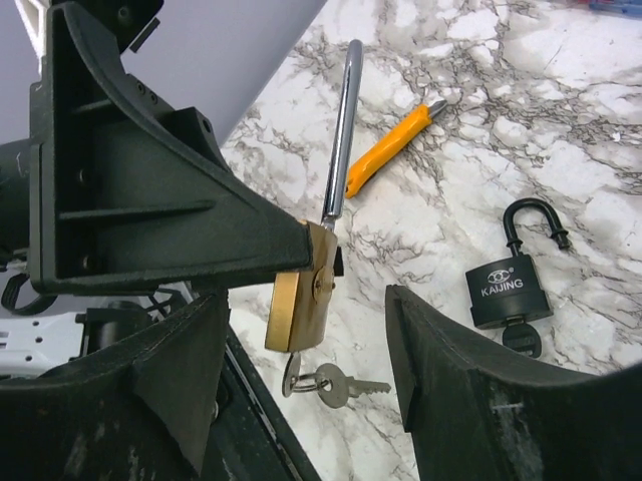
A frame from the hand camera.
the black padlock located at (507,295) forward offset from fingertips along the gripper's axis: 8 centimeters
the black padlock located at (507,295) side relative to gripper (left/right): Right
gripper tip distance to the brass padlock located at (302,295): 2 centimeters
